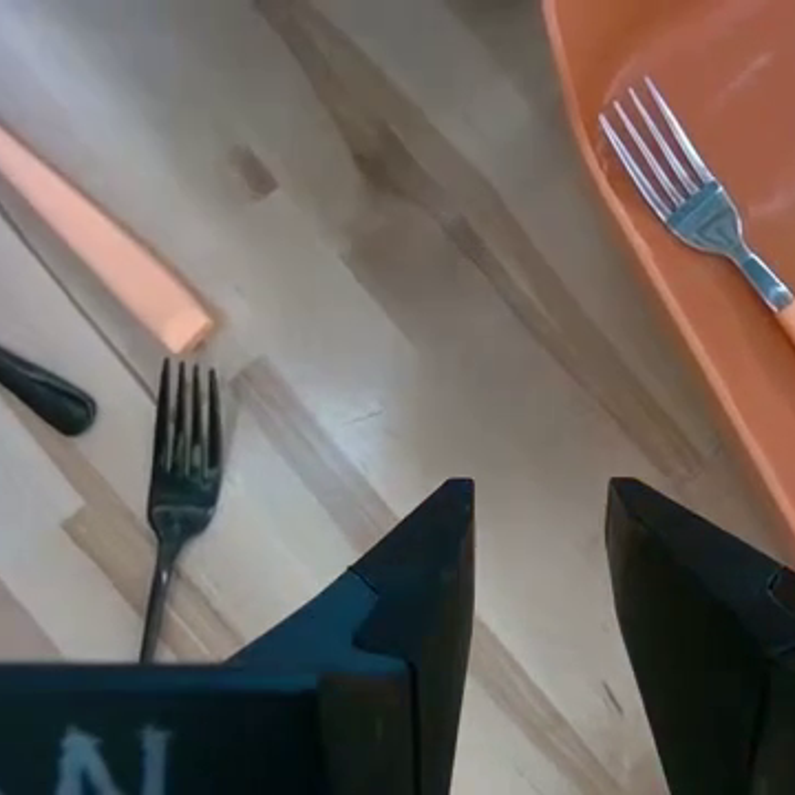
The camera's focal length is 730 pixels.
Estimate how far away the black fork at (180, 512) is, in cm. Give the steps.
Real size ≈ 2.4 cm
Endpoints: (149, 510), (213, 516)
Size in the image = √((213 − 149)² + (516 − 510)²) = 64 px
Distance = focal length × real size / size in the image = 730 × 2.4 / 64 = 27.4 cm
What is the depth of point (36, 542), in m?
0.267
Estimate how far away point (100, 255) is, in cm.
26.4
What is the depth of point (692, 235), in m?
0.256
